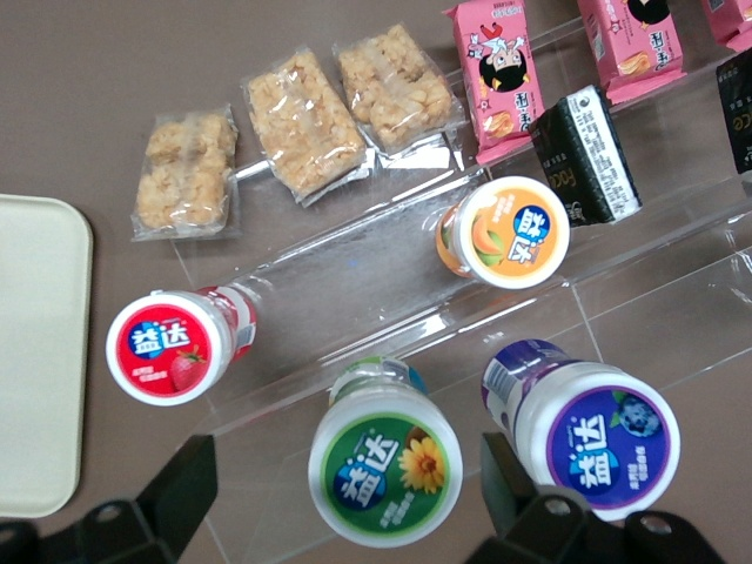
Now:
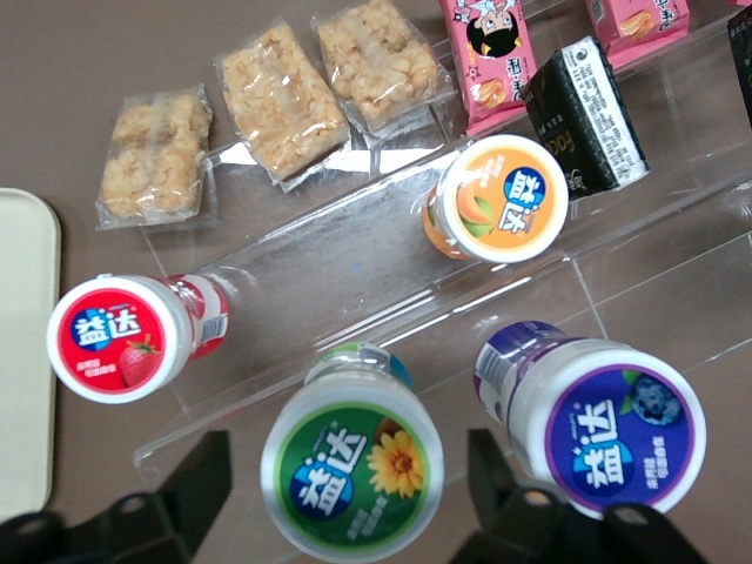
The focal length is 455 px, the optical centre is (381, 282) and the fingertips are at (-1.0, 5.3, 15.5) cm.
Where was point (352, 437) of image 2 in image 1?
[387, 442]
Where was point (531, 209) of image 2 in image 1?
[537, 243]
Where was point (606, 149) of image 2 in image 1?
[604, 187]
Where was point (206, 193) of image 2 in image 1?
[231, 207]
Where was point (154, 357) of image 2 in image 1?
[201, 366]
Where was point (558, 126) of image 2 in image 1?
[562, 163]
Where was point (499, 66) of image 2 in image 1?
[508, 99]
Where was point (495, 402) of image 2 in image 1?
[501, 412]
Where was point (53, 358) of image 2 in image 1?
[111, 365]
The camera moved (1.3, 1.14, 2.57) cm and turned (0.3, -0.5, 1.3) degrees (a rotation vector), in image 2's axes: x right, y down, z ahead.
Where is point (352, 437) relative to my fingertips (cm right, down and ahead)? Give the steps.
In image 1: (387, 442)
Lens distortion: small
Corrected for the turn = (387, 442) rotated by (-0.3, 0.5, -1.3) degrees = (395, 444)
Shift in x = 395 - 352 = 43 px
Pixels from centre = 395 - 381 = 14 px
Depth = (focal length * move right - pixels from centre * move ahead) / shift = (455 * 1.3 - 14 * 2.57) / 43 = (591.5 - 35.98) / 43 = 555.52 / 43 = 12.9 cm
Right of the camera = (x - centre x) * depth / focal length = (352 - 381) * 12.9 / 455 = -0.8 cm
Down from the camera = (y - centre y) * depth / focal length = (437 - 282) * 12.9 / 455 = 4.4 cm
From the fingertips = (right, down, depth) - fingertips = (-0.8, 4.4, 12.9) - (-1.0, 5.3, 15.5) = (0.2, -0.9, -2.6) cm
Between the fingers? maybe
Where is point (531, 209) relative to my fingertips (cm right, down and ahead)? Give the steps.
In image 1: (537, 243)
Lens distortion: small
Corrected for the turn = (537, 243) rotated by (-0.3, 0.5, -1.3) degrees = (540, 242)
Shift in y = 242 - 209 = 33 px
Pixels from centre = 242 - 282 = -40 px
Depth = (focal length * move down - pixels from centre * move ahead) / shift = (455 * 1.14 - (-40) * 2.57) / 33 = (518.7 - (-102.8)) / 33 = 621.5 / 33 = 18.8 cm
Right of the camera = (x - centre x) * depth / focal length = (531 - 381) * 18.8 / 455 = 6.2 cm
Down from the camera = (y - centre y) * depth / focal length = (209 - 282) * 18.8 / 455 = -3.0 cm
From the fingertips = (right, down, depth) - fingertips = (6.2, -3.0, 18.8) - (-1.0, 5.3, 15.5) = (7.2, -8.3, 3.3) cm
Between the fingers? no
